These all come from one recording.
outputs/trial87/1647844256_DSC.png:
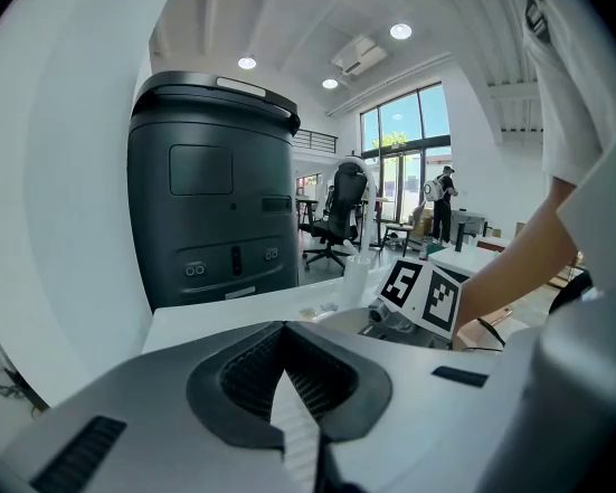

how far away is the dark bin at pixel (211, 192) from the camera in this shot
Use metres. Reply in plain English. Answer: I'd estimate 0.352 m.
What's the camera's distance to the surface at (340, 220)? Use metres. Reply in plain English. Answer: That's 1.560 m.
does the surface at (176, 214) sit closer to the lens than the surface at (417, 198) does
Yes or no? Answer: Yes.
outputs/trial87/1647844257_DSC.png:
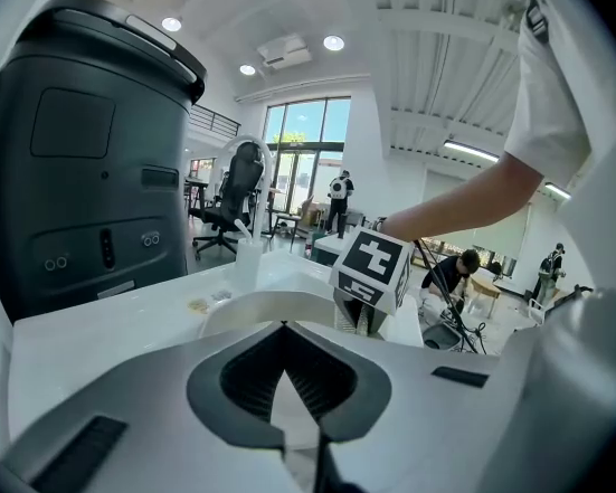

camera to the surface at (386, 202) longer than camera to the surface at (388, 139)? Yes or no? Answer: Yes.
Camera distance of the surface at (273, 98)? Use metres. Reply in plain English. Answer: Around 4.404 m.
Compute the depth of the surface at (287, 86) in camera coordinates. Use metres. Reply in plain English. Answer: 3.795 m.
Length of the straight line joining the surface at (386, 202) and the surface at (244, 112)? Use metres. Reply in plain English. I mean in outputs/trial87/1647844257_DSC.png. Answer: They're about 5.808 m apart.
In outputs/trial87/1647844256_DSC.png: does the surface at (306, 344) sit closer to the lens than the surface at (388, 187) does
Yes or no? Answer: Yes.
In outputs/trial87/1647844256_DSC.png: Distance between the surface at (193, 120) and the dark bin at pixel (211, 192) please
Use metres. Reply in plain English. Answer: I get 0.186 m.
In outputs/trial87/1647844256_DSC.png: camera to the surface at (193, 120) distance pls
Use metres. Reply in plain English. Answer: About 0.278 m.
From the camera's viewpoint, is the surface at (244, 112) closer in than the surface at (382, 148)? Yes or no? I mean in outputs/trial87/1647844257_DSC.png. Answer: No.
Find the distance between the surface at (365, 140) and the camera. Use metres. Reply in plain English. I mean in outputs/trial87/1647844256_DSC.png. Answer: Looks like 5.170 m.
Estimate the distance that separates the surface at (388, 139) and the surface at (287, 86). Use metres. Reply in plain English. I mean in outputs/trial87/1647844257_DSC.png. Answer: Estimated: 3.448 m.
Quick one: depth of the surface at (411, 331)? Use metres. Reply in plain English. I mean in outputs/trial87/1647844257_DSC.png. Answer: 0.322 m or so.
